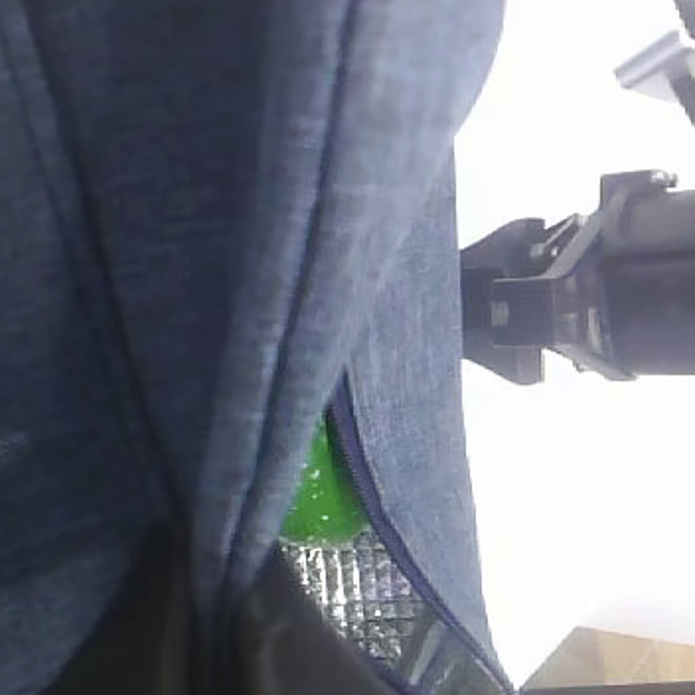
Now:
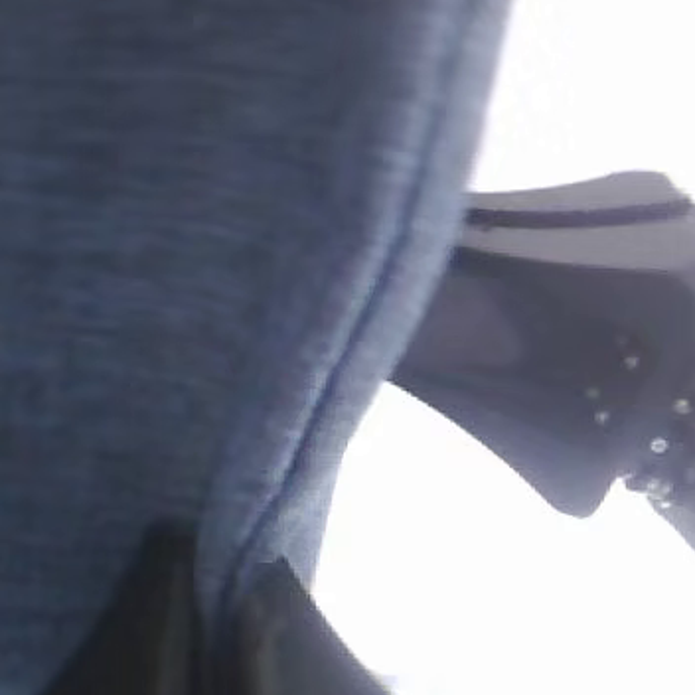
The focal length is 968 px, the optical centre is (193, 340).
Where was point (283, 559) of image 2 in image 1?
on the gripper
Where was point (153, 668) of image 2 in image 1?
on the gripper
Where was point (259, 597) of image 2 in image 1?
on the gripper
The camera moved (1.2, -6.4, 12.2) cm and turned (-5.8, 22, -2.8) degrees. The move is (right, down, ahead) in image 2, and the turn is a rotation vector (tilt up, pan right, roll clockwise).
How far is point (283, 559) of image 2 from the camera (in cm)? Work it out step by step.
In image 1: it moves with the camera, so can't triangulate
Estimated depth: about 10.6 cm
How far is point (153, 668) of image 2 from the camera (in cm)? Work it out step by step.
In image 1: it moves with the camera, so can't triangulate
Estimated depth: about 8.4 cm
